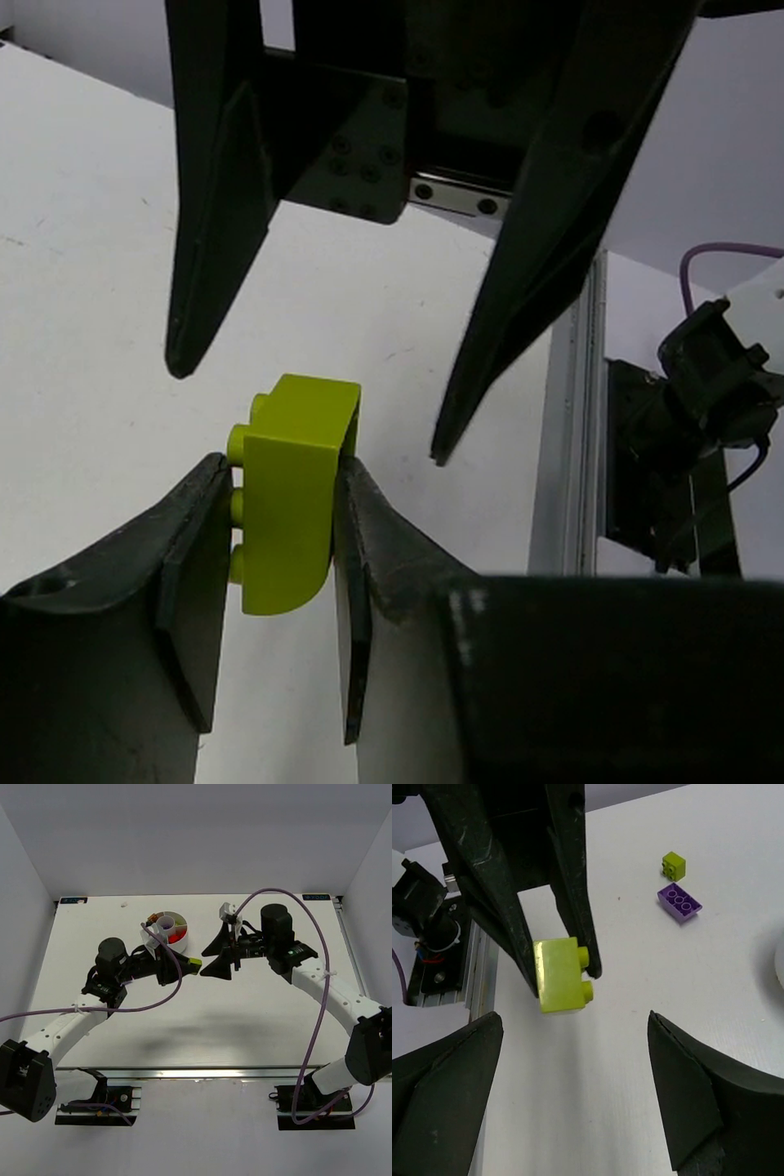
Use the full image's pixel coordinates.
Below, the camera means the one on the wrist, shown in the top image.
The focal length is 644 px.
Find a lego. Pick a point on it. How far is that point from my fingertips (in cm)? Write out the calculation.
Where the fingertips would meet: at (283, 470), depth: about 14.9 cm
Lego: at (286, 490), depth: about 13.0 cm
Ahead = object depth - fingertip depth = 13.0 - 14.9 = -1.9 cm
Right of the fingertips: about 0.1 cm
Down from the fingertips: about 0.2 cm
Straight-line distance = sqrt(ahead^2 + right^2 + down^2) = sqrt((-1.9)^2 + 0.1^2 + 0.2^2) = 1.9 cm
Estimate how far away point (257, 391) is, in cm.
49.5
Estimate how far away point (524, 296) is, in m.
0.144
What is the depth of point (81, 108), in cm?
66.8
